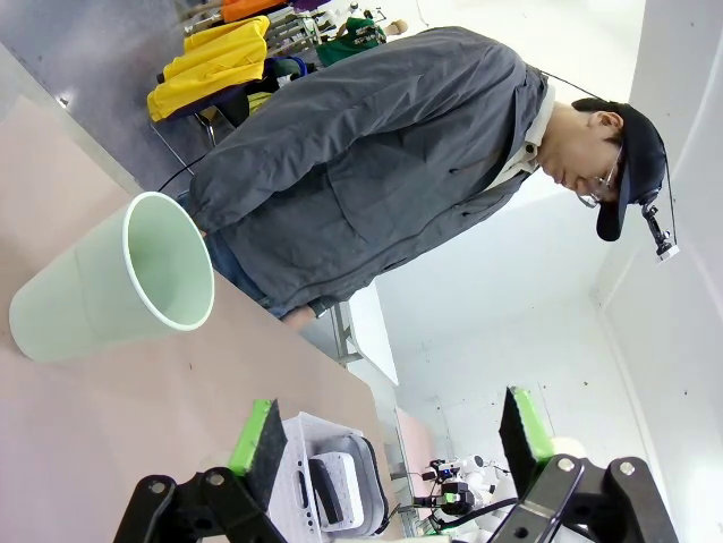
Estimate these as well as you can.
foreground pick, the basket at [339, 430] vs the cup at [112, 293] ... cup
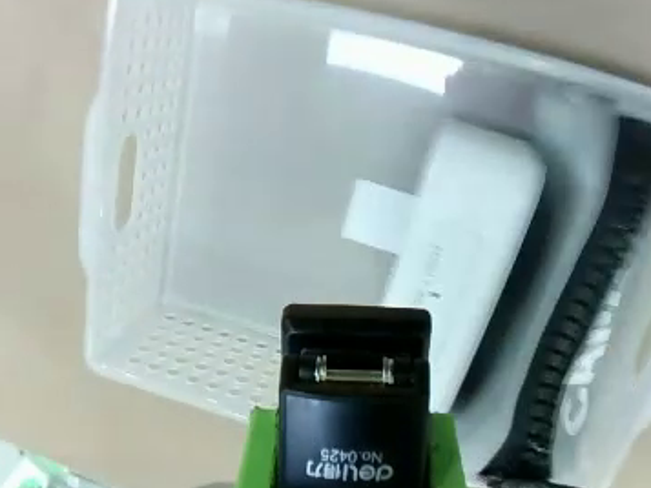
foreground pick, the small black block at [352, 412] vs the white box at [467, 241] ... small black block
